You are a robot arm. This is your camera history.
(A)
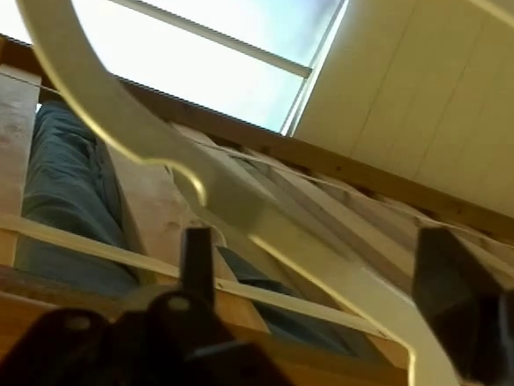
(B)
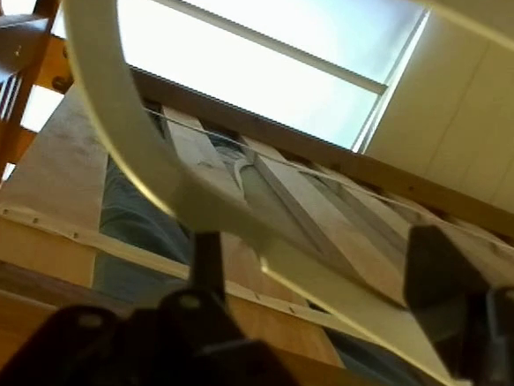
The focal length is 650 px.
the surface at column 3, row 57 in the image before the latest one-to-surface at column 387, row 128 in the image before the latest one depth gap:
0.35 metres
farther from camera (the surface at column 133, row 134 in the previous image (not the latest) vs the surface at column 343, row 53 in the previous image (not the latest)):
the surface at column 343, row 53 in the previous image (not the latest)
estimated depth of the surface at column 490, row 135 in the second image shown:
1.52 metres
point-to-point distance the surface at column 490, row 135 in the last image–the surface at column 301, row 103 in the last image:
0.44 metres
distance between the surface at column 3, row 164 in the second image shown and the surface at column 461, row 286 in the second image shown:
1.35 metres
